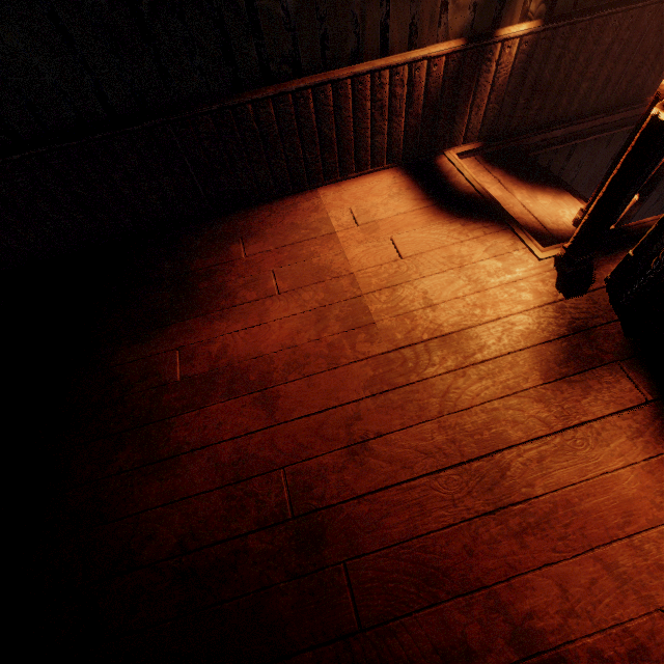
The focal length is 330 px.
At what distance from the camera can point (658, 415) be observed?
5.74 feet

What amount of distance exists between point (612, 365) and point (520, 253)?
972 millimetres

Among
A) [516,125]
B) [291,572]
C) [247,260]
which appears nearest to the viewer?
[291,572]

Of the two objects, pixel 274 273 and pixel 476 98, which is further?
pixel 476 98

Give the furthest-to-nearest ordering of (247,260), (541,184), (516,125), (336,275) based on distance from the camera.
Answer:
1. (516,125)
2. (541,184)
3. (247,260)
4. (336,275)

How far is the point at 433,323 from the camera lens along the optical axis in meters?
2.20

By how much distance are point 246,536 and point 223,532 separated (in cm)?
12

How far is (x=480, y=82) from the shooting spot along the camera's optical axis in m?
2.78

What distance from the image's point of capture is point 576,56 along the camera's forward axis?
2824 millimetres

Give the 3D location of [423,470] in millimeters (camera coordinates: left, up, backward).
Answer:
(-473, -714, -1712)

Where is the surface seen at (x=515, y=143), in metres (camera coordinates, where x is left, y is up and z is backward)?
(-1.82, 1.87, -3.29)

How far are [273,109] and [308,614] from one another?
3.15 meters

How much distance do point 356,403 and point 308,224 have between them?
5.47 feet

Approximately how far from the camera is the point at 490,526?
5.14ft

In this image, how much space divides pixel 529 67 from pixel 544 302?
2.13m

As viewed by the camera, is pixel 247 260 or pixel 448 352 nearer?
pixel 448 352

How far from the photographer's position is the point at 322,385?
6.72 feet

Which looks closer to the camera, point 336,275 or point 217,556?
point 217,556

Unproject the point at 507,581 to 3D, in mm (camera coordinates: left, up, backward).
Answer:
(-768, -1090, -1450)

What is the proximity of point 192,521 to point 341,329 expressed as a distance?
1379 millimetres

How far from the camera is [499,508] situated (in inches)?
63.0

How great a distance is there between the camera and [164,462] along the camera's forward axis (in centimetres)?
189

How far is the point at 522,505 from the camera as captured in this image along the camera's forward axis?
1.60 m
